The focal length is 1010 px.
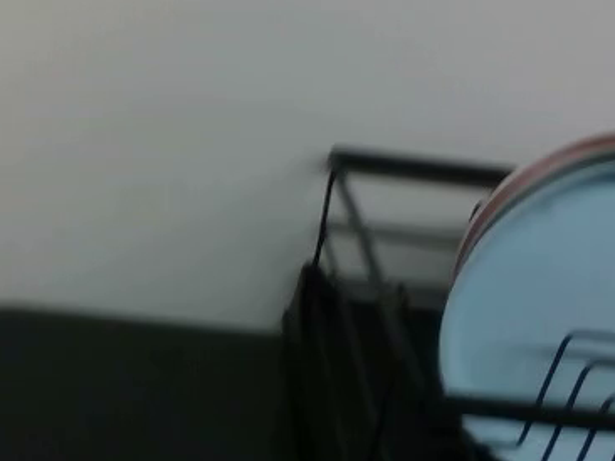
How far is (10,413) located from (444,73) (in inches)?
13.97

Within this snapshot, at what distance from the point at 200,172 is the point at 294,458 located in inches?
8.54

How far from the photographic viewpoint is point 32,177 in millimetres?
691

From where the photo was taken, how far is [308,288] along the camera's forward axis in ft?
2.438

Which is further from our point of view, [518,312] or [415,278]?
[415,278]

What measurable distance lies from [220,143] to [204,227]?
0.213ft

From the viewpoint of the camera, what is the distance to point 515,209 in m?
0.573

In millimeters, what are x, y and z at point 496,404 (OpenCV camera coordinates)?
(78, 72, 424)

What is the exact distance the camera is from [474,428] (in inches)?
23.40

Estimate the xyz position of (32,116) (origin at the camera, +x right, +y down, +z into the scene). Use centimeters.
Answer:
(-18.3, -7.6, 67.2)

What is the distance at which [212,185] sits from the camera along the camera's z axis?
71.0 cm

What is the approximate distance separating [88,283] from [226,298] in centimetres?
10.2

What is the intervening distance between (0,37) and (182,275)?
207 millimetres

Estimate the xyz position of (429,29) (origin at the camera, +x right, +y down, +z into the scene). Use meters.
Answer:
(0.078, -0.129, 0.677)

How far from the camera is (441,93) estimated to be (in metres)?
0.697

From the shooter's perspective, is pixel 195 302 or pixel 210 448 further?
pixel 195 302

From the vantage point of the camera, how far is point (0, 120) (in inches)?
26.41

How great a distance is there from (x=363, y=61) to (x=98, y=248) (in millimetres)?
226

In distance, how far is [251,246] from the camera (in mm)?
734

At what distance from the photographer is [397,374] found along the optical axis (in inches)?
18.10
